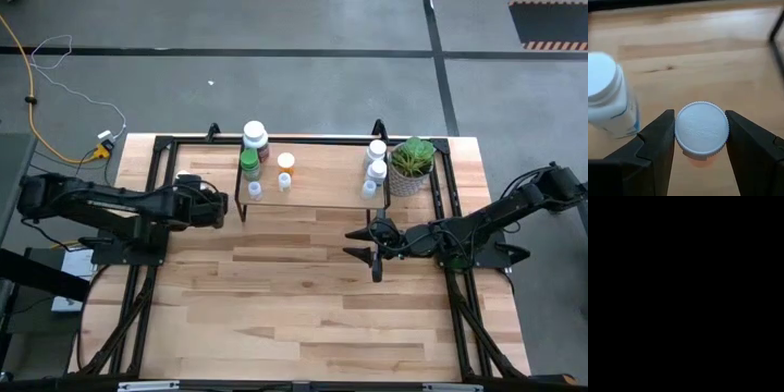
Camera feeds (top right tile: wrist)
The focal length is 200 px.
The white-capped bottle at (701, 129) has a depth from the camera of 96 mm.
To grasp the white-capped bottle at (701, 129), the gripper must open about 27 mm.
